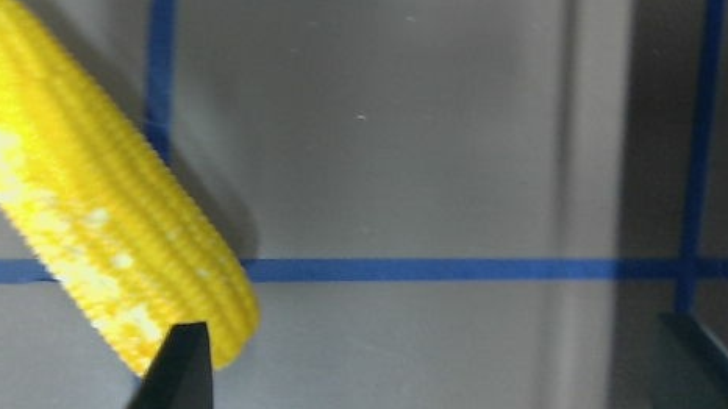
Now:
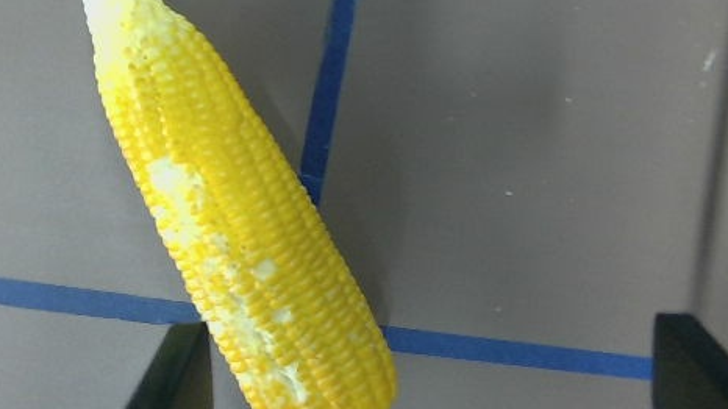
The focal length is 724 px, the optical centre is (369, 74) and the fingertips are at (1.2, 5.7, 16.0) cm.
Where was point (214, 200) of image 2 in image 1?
[35, 156]
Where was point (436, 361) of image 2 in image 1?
[311, 286]
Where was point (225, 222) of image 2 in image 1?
[49, 176]
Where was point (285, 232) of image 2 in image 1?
[115, 180]
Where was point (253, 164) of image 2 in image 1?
[72, 117]
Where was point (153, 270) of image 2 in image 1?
[4, 232]
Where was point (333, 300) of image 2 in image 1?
[176, 240]
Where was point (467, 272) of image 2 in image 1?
[330, 197]
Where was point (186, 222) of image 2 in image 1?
[11, 181]
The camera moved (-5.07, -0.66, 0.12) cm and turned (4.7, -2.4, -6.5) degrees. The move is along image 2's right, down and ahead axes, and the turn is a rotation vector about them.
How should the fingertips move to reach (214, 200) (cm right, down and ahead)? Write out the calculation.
Same point in image 1: (35, 156)
Lens distortion: small
With the camera's turn undone = (35, 156) rotated by (-4.7, 2.4, 6.5) degrees = (57, 178)
Disparity in x = 57 - 214 = -157 px
Pixels from centre = 57 - 369 = -312 px
Depth = (focal length * move right - pixels from centre * move ahead) / disparity = (724 * (-5.07) - (-312) * 0.12) / (-157) = (-3670.68 - (-37.44)) / (-157) = -3633.24 / (-157) = 23.1 cm
Right of the camera = (x - centre x) * depth / focal length = (214 - 369) * 23.1 / 724 = -4.9 cm
Down from the camera = (y - centre y) * depth / focal length = (200 - 74) * 23.1 / 724 = 4.0 cm
Offset = (right, down, depth) - fingertips = (-4.9, 4.0, 23.1) - (1.2, 5.7, 16.0) = (-6.1, -1.7, 7.1) cm
Between the fingers? no
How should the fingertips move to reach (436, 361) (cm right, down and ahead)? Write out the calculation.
Same point in image 1: (311, 286)
Lens distortion: small
With the camera's turn undone = (311, 286) rotated by (-4.7, 2.4, 6.5) degrees = (313, 345)
Disparity in x = 313 - 436 = -123 px
Pixels from centre = 313 - 369 = -56 px
Depth = (focal length * move right - pixels from centre * move ahead) / disparity = (724 * (-5.07) - (-56) * 0.12) / (-123) = (-3670.68 - (-6.72)) / (-123) = -3663.96 / (-123) = 29.8 cm
Right of the camera = (x - centre x) * depth / focal length = (436 - 369) * 29.8 / 724 = 2.8 cm
Down from the camera = (y - centre y) * depth / focal length = (361 - 74) * 29.8 / 724 = 11.8 cm
Offset = (right, down, depth) - fingertips = (2.8, 11.8, 29.8) - (1.2, 5.7, 16.0) = (1.6, 6.1, 13.8) cm
Between the fingers? no
